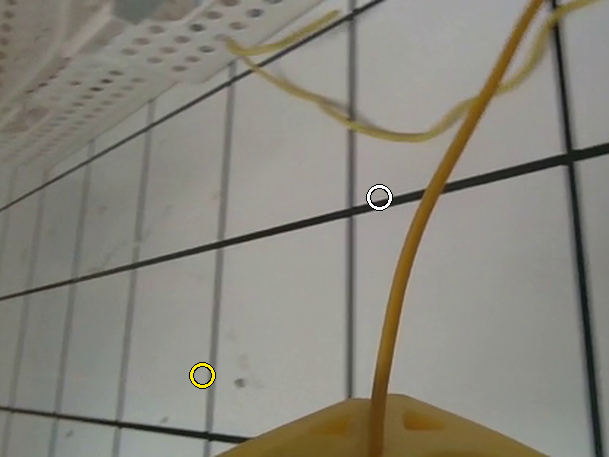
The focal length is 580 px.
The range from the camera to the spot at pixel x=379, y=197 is 24 cm.
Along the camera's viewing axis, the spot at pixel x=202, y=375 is 32 cm out.
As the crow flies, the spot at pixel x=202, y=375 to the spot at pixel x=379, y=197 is 14 cm.
